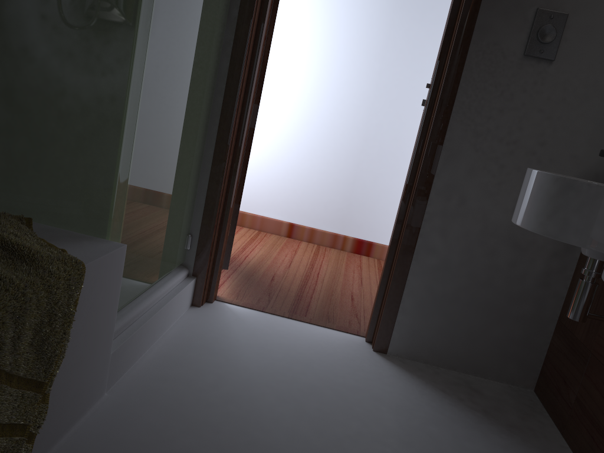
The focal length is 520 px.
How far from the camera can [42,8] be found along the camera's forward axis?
4.31ft

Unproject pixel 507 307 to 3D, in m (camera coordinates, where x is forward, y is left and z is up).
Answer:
(2.07, -0.81, -0.32)

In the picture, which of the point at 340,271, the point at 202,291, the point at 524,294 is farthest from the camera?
the point at 340,271

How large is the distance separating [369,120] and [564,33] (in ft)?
5.73

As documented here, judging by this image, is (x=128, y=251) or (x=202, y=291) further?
(x=202, y=291)

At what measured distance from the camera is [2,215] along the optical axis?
3.96 feet

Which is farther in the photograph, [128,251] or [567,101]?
[567,101]

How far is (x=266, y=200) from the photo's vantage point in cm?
372

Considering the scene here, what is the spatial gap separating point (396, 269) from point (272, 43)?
6.83 feet

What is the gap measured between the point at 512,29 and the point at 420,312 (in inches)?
44.0

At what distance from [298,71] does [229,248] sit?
1.68 m

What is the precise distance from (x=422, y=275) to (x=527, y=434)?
2.18ft

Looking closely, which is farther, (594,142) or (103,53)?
(594,142)

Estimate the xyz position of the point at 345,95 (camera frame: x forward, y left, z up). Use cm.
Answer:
(352, -30, 88)

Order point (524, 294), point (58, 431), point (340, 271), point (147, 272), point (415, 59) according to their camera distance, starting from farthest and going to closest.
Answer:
point (415, 59), point (340, 271), point (524, 294), point (147, 272), point (58, 431)

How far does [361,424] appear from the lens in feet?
5.30

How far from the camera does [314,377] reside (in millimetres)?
1846

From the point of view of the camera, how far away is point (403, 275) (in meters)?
2.09

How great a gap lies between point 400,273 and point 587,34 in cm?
109

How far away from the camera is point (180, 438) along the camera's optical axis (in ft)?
4.51

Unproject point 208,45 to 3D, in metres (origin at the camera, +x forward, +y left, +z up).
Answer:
(1.85, 0.33, 0.64)

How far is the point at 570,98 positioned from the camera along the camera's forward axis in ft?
6.23

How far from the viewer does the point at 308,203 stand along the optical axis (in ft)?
12.1
